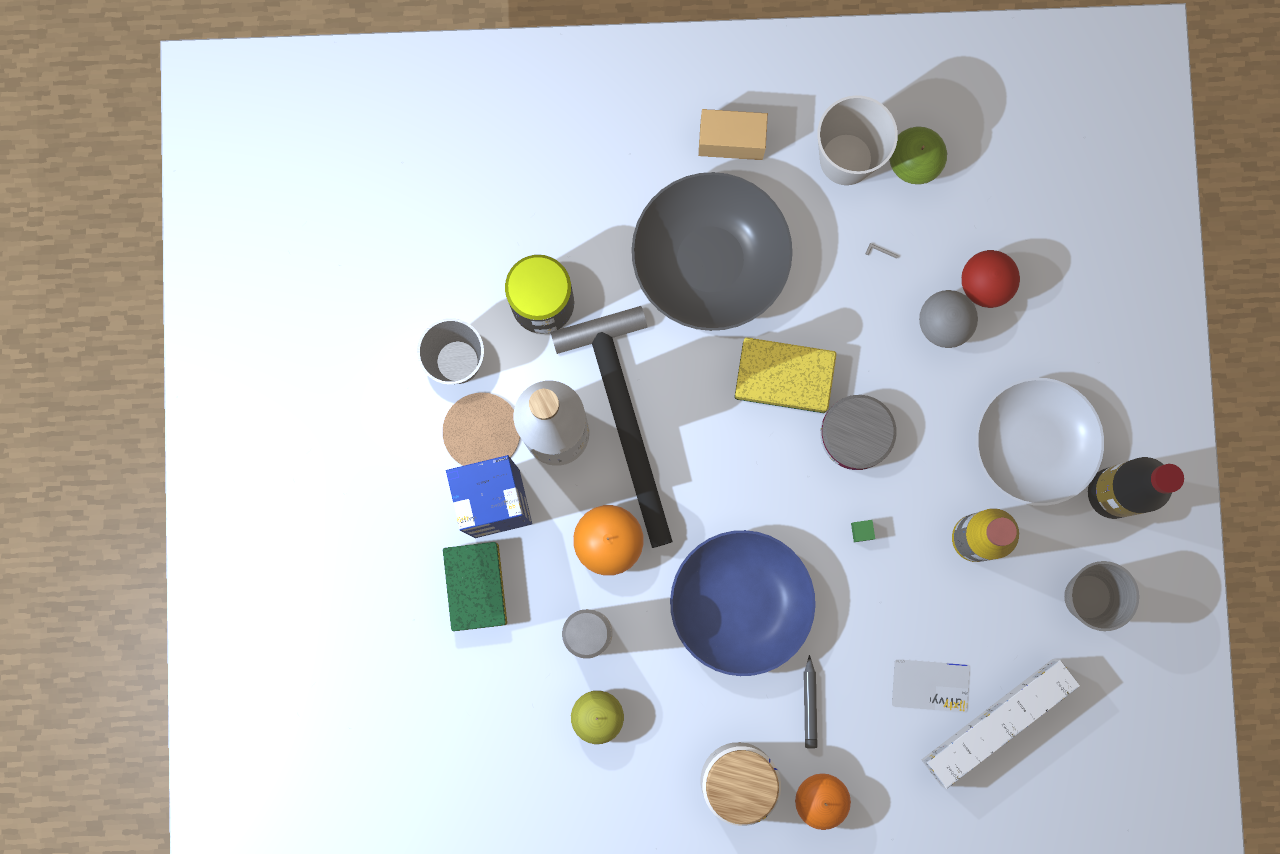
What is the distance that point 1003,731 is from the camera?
210.0 centimetres

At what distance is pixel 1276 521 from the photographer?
3060 millimetres

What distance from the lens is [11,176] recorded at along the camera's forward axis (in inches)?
122.71

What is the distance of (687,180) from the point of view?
215.7 centimetres

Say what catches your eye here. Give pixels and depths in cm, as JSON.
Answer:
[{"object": "box", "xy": [732, 134], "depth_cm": 215.5}, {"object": "hammer", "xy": [621, 406], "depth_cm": 215.4}]

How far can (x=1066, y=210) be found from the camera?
2.204m

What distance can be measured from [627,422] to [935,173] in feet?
1.501

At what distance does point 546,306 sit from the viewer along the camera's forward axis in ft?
6.826

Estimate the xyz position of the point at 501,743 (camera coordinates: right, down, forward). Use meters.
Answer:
(-0.158, 0.362, 2.140)

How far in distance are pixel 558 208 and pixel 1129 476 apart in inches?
28.38

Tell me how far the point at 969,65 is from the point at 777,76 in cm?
22.8

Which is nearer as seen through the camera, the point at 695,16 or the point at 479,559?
the point at 479,559

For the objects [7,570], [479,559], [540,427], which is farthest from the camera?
[7,570]

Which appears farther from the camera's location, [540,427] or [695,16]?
[695,16]

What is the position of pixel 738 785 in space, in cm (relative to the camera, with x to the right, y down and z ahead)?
(10.7, 39.1, 204.1)

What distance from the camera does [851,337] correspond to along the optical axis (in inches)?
86.16

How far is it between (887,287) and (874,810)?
0.604 metres

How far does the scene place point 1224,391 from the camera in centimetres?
308.2
